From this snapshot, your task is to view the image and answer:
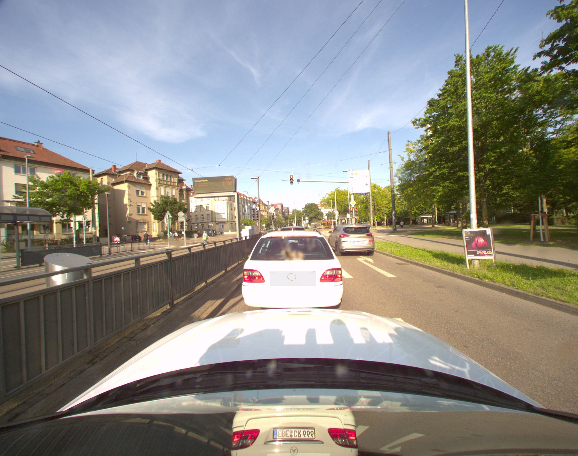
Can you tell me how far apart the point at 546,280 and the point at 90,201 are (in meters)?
41.7

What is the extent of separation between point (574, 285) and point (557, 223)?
39842mm

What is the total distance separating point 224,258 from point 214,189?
134 inches

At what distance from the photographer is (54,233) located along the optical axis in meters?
33.0

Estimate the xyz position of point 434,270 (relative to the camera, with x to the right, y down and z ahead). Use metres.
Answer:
(4.67, 1.44, 7.14)

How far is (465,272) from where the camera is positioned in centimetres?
611

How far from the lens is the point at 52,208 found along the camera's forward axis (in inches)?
1073

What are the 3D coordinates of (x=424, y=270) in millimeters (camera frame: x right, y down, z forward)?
(4435, 1454, 7293)

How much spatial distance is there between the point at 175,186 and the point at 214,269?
5355cm

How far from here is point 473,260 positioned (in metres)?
6.56

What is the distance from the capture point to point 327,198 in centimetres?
6895

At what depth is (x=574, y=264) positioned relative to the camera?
5.94 meters

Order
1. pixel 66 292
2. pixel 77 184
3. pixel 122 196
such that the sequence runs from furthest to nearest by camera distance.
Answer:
pixel 122 196 > pixel 77 184 > pixel 66 292

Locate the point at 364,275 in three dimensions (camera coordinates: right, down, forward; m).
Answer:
(2.18, 1.47, 6.64)

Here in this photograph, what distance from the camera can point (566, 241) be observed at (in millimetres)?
10643

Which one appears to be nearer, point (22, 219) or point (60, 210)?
point (22, 219)

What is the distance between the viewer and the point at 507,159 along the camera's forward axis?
13227mm

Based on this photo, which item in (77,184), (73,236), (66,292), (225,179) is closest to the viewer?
(66,292)

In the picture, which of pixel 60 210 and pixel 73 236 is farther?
pixel 73 236

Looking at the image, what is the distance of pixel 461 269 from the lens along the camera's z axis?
21.4ft

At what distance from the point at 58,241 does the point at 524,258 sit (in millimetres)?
47202

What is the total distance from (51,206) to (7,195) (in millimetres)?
9936

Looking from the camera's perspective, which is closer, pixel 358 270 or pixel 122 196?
pixel 358 270
